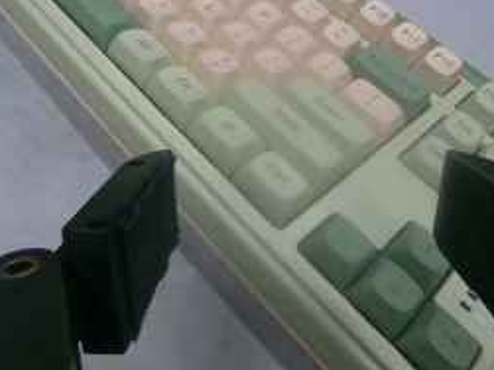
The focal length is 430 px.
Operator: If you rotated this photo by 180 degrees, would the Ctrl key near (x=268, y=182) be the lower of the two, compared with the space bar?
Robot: no
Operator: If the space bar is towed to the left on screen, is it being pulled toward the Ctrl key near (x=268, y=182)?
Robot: no
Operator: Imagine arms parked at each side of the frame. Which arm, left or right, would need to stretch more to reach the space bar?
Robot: right
